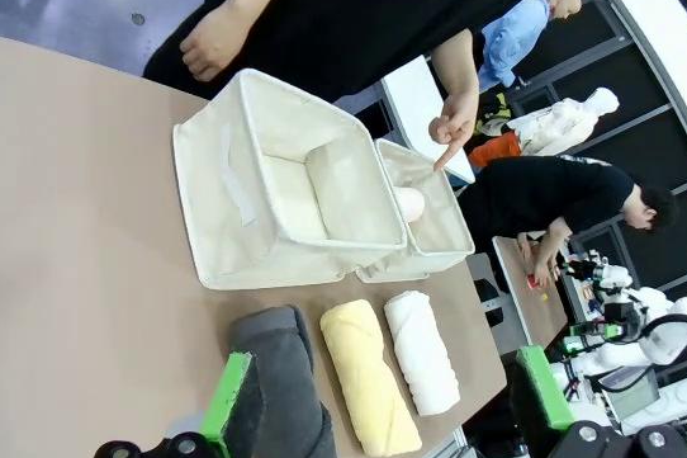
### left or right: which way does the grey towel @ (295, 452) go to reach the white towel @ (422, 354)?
right

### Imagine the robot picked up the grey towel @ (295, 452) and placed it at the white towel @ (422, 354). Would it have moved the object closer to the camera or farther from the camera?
farther

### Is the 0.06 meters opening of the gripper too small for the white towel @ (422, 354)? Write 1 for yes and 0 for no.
1

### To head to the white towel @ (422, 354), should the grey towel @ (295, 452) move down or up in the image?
up

